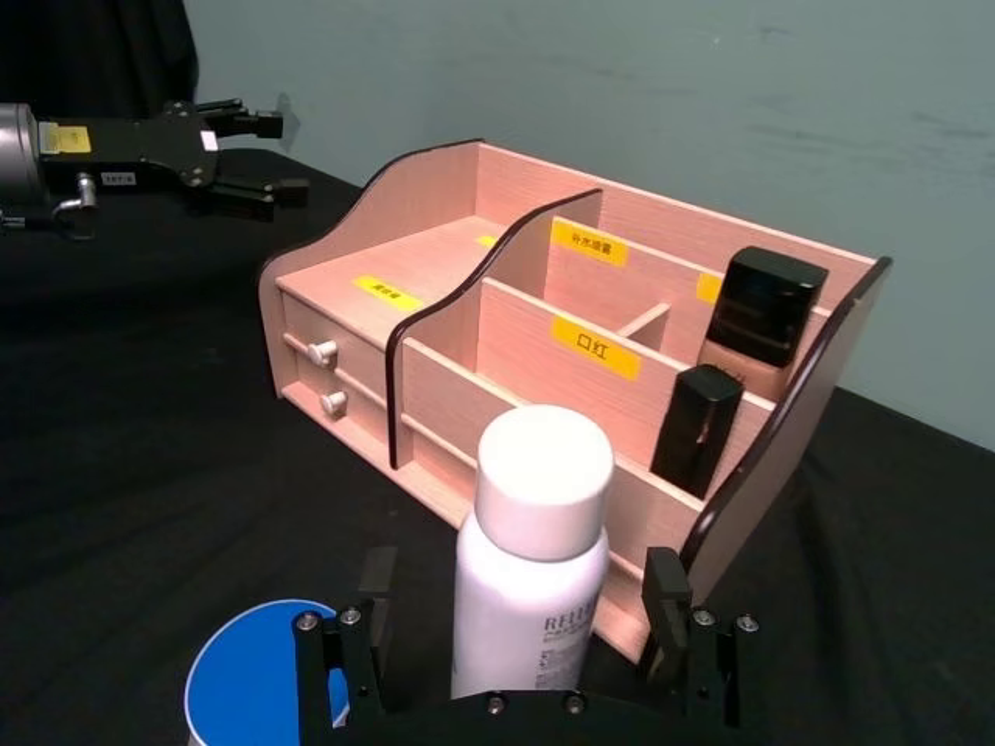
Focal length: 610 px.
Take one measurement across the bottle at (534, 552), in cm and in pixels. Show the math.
Actual size ≈ 4.1 cm
Edge pixels: (457, 549), (606, 556)
Size in pixels = sqrt((606 - 457)^2 + (556 - 549)^2) = 149 px
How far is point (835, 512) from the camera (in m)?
0.34
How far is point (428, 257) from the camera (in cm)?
39.8
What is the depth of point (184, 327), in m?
0.46
